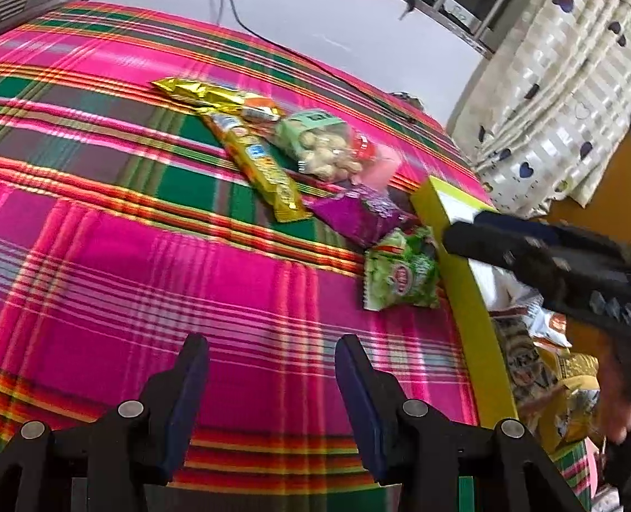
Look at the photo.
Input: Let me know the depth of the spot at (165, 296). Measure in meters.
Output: Maybe 0.158 meters.
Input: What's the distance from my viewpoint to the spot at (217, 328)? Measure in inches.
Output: It's about 6.4 inches away.
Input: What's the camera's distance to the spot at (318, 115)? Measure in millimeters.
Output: 268 millimeters or so.
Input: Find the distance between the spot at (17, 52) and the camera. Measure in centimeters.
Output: 21.0 centimeters, roughly.
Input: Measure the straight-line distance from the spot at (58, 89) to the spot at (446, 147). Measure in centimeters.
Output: Approximately 59.1 centimeters.
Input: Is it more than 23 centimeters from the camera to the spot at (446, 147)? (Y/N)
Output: Y.
